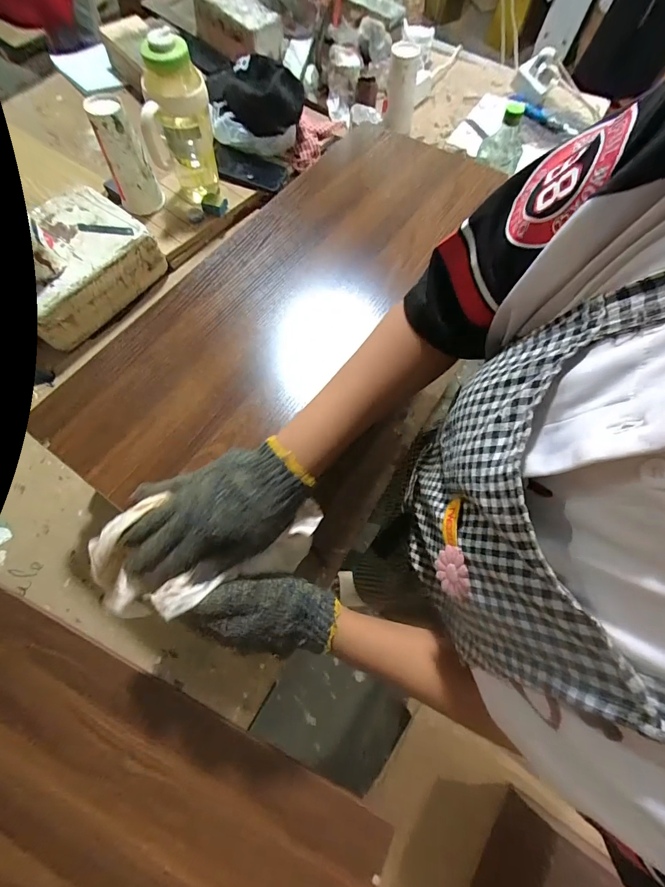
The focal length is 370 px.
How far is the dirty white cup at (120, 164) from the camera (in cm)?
72.2
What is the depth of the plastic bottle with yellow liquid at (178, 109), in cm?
70.1
